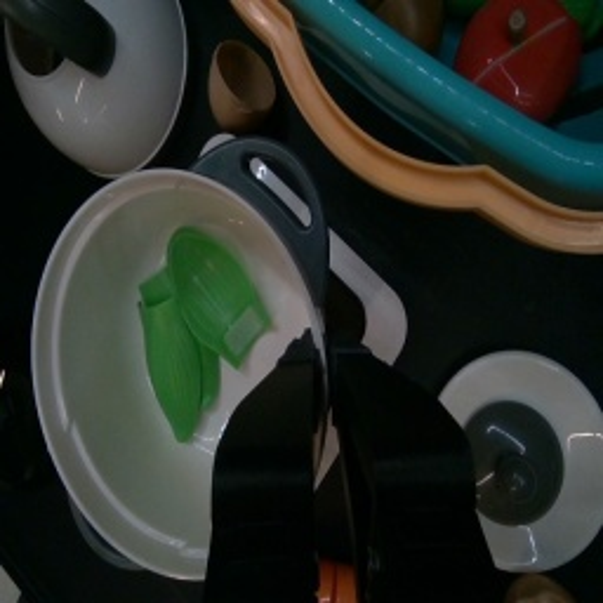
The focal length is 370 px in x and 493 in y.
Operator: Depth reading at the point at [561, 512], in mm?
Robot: About 208 mm from the camera.
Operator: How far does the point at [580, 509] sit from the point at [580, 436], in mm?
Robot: Around 31 mm, point to point.
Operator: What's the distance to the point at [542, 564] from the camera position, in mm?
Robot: Approximately 209 mm.
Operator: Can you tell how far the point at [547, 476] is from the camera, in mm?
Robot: Somewhere near 209 mm.
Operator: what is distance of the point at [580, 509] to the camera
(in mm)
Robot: 204 mm or so.
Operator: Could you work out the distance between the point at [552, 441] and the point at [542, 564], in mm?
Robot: About 53 mm.
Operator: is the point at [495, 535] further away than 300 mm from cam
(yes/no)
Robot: no
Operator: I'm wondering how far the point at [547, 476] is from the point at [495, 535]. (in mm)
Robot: Roughly 40 mm in a straight line.
